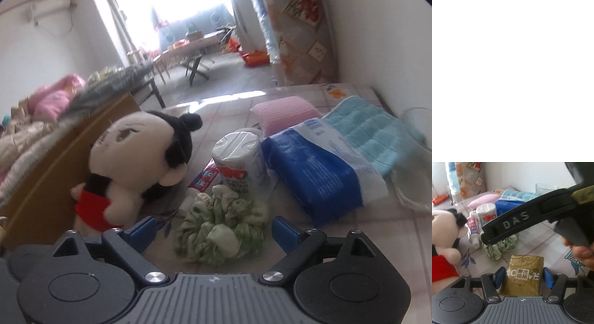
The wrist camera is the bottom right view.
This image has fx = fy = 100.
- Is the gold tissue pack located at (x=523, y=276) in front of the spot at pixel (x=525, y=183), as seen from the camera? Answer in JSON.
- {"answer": true}
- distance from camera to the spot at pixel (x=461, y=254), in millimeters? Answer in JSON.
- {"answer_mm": 201}
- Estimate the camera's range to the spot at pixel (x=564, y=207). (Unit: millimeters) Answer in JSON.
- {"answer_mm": 69}
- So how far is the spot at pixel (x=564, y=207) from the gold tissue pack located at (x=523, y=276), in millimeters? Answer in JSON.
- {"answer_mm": 89}
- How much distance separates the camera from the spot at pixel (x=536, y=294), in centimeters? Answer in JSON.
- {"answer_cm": 10.3}
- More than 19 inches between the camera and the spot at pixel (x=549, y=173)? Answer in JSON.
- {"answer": false}
